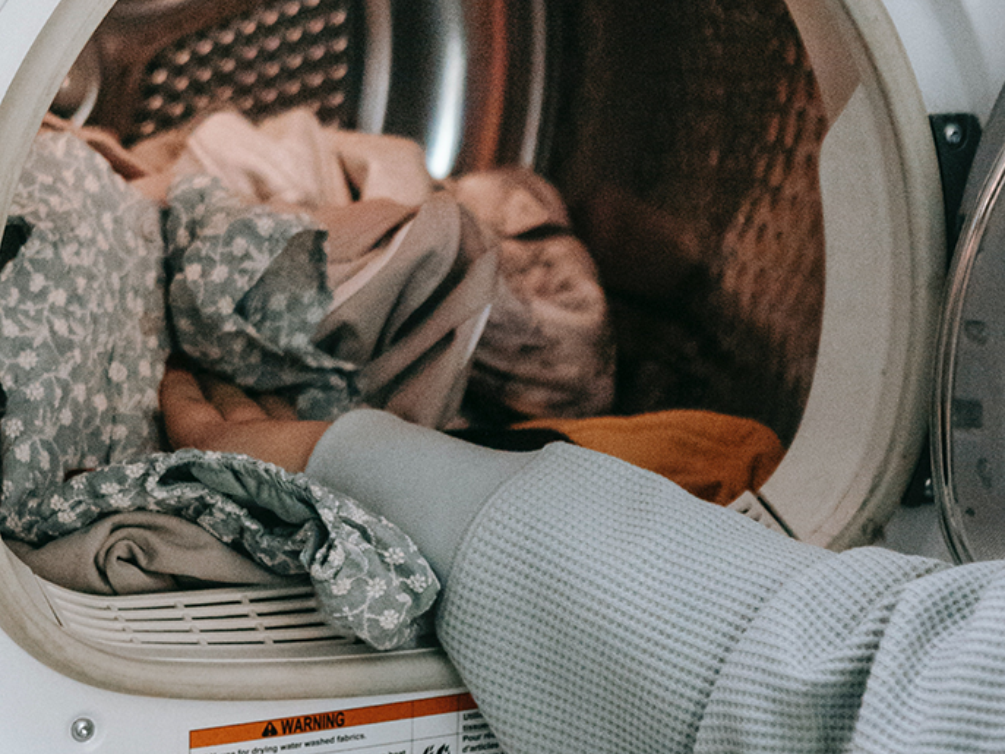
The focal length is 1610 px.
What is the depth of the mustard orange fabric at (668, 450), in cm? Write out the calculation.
Endpoints: (516, 423), (727, 505)
Physical size ≈ 14.6 cm
Size in pixels = √((727 − 516)² + (505 − 423)²) = 226 px
Distance from the camera = focal length × physical size ÷ size in pixels = 1610 × 14.6 ÷ 226 = 104.0 cm
